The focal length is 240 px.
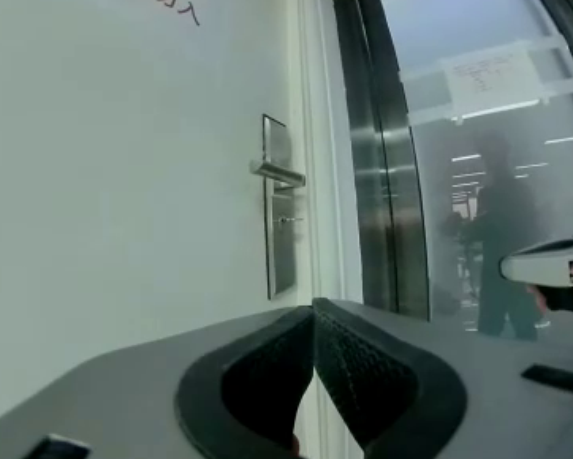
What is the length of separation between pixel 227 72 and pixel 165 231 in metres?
0.28

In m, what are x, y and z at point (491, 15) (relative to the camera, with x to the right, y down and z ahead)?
(0.756, -0.764, 0.470)

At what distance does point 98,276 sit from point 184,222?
11.7 centimetres

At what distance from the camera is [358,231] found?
2.283 ft

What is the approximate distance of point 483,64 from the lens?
20.91 inches

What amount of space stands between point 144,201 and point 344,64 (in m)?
0.81

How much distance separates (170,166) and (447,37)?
39.89 inches

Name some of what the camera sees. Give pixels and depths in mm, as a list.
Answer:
- lock plate (276, 206): 422 mm

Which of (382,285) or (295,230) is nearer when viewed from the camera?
(295,230)

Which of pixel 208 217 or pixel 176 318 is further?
pixel 208 217

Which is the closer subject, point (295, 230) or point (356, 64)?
point (295, 230)

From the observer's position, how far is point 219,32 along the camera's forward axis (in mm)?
321

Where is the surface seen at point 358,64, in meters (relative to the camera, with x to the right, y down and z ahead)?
(0.251, -0.581, 0.691)

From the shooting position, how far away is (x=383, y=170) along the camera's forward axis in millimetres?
744

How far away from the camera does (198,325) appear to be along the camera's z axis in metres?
0.30

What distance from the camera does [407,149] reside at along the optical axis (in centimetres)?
71.3

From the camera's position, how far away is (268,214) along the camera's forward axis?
1.360 feet

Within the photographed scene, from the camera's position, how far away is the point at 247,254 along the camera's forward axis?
0.38 metres
